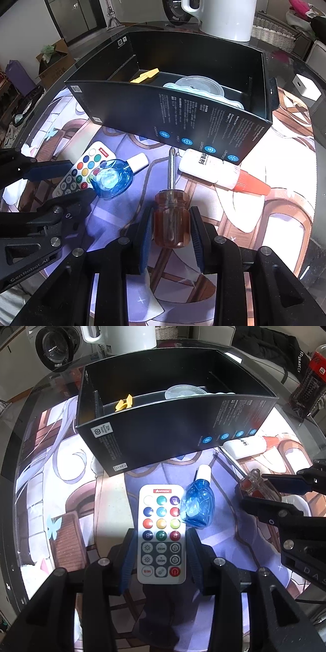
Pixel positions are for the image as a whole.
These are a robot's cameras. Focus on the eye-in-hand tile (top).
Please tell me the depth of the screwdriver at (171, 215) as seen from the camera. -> Depth: 0.11 m.
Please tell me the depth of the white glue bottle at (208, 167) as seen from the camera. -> Depth: 0.12 m.
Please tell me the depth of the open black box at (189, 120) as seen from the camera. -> Depth: 0.11 m.
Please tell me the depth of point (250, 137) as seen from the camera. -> Depth: 0.09 m.
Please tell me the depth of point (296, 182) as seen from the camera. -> Depth: 0.12 m.
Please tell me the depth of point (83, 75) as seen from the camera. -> Depth: 0.13 m.
